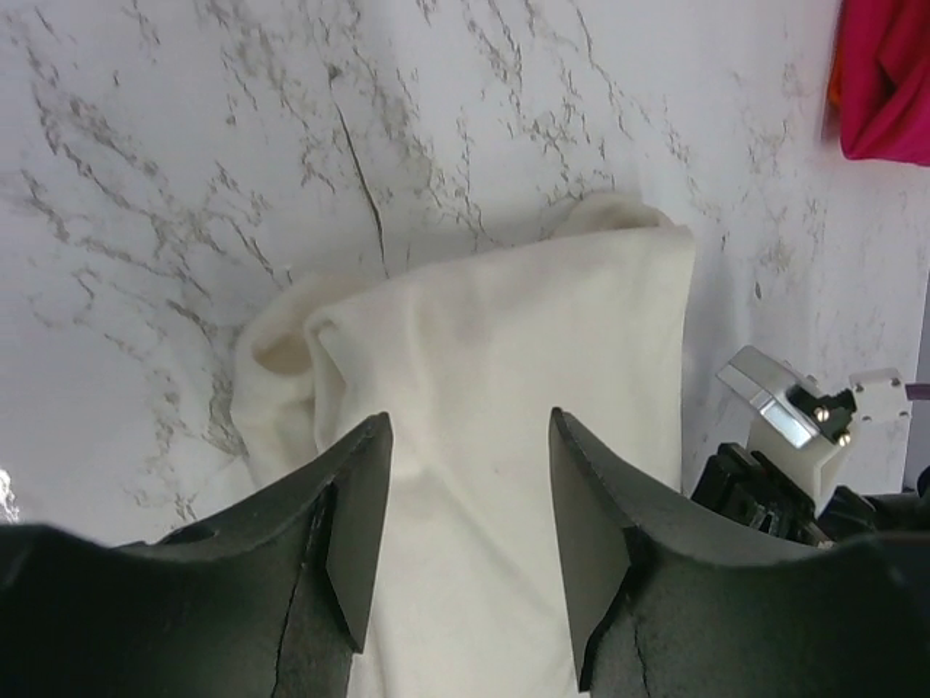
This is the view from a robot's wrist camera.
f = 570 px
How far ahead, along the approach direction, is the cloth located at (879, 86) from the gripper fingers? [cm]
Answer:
25.4 cm
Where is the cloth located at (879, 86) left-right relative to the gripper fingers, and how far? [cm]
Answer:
right: 24.5 cm
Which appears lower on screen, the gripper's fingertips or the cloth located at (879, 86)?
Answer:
the gripper's fingertips
